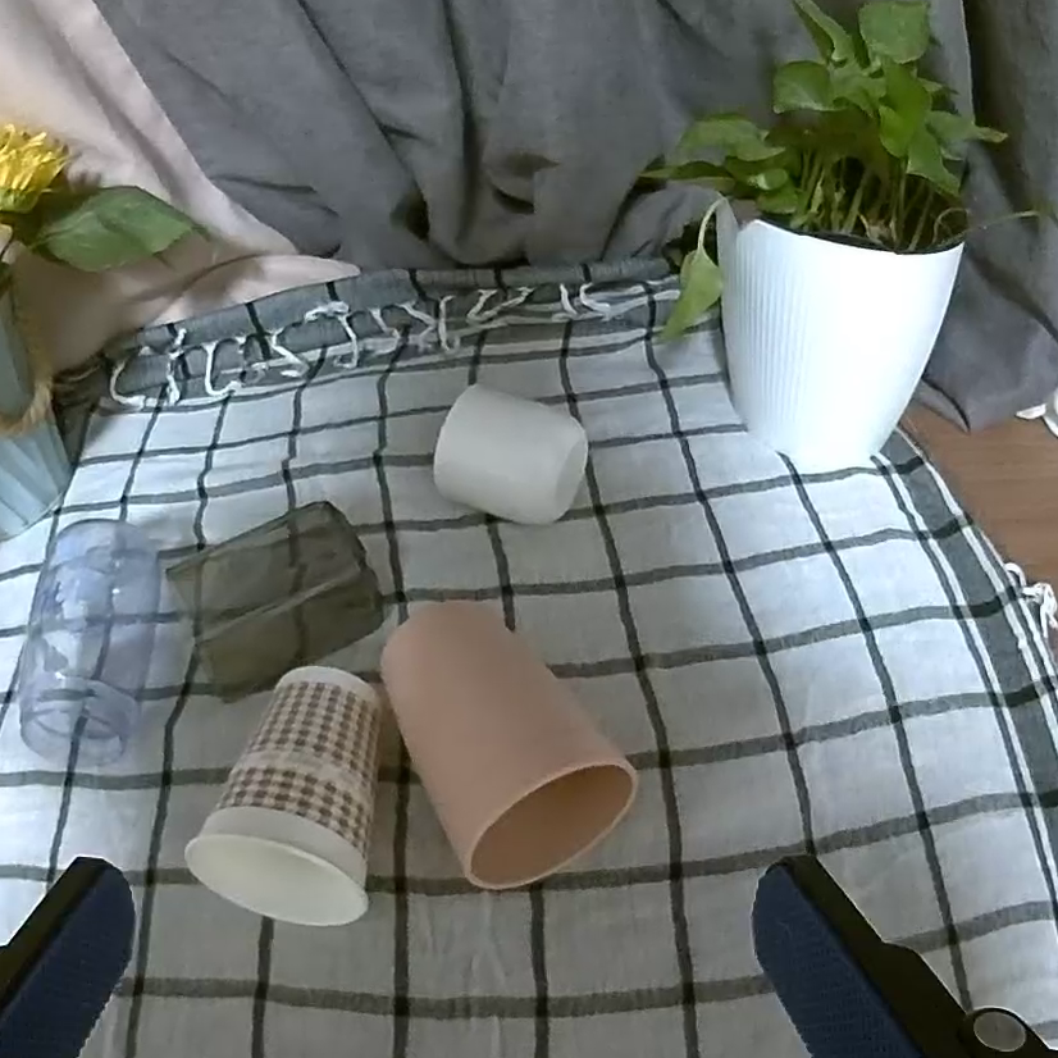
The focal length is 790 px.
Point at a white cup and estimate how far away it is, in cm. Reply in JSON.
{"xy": [511, 456], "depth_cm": 39.1}
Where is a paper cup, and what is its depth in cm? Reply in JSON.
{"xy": [284, 838], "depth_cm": 26.8}
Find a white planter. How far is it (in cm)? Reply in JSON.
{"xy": [831, 329], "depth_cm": 34.2}
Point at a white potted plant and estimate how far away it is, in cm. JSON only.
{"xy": [839, 219], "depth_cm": 33.8}
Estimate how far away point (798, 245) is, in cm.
31.2
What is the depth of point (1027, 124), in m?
0.28
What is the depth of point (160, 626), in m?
0.43
